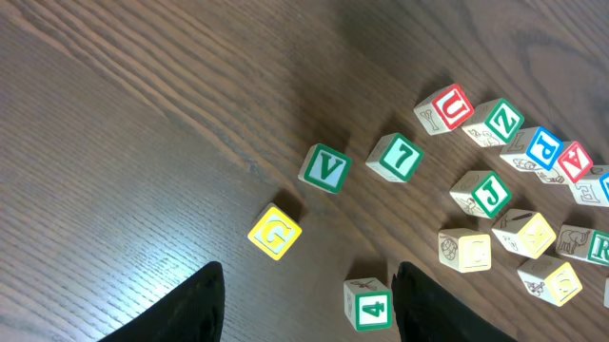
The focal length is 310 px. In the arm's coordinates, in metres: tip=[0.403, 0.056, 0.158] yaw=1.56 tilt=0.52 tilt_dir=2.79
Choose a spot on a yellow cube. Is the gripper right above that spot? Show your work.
Yellow cube: at (276, 232)
Going straight down, the gripper lands at: (270, 222)
Offset right in the image ≈ 0.005 m
Offset up in the image ≈ -0.007 m
Image right, in the arm's axes = (cos(yaw), sin(yaw)) = (cos(1.56), sin(1.56)) = (0.011, 1.000)
Image up, in the arm's axes = (-sin(yaw), cos(yaw)) = (-1.000, 0.011)
Move = offset right · image right + offset up · image up = 0.005 · (0.011, 1.000) + (-0.007) · (-1.000, 0.011) = (0.007, 0.005) m
Target = tip + move = (0.403, 0.056) + (0.007, 0.005) = (0.410, 0.061) m
Length of the move = √(0.007² + 0.005²) = 0.009 m
Lined up (within 0.02 m)? 0.009 < 0.02, so yes
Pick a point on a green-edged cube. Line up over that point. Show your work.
Green-edged cube: at (396, 156)
Going straight down, the gripper lands at: (270, 222)
Offset right in the image ≈ 0.098 m
Offset up in the image ≈ 0.051 m
Image right, in the arm's axes = (cos(yaw), sin(yaw)) = (cos(1.56), sin(1.56)) = (0.011, 1.000)
Image up, in the arm's axes = (-sin(yaw), cos(yaw)) = (-1.000, 0.011)
Move = offset right · image right + offset up · image up = 0.098 · (0.011, 1.000) + 0.051 · (-1.000, 0.011) = (-0.050, 0.099) m
Target = tip + move = (0.403, 0.056) + (-0.050, 0.099) = (0.353, 0.155) m
Length of the move = √((-0.050)² + 0.099²) = 0.111 m
Already lined up (within 0.02 m)? 0.111 ≥ 0.02, so no
